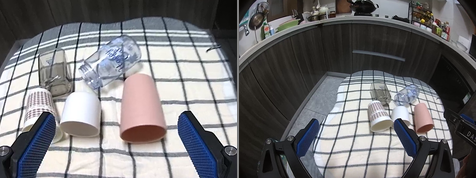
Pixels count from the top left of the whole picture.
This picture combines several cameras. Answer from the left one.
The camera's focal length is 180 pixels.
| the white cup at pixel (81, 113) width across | 6.4 centimeters |
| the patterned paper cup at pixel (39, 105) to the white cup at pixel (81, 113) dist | 8.4 centimeters |
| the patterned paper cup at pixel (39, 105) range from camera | 29.2 centimeters |
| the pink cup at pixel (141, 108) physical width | 6.5 centimeters |
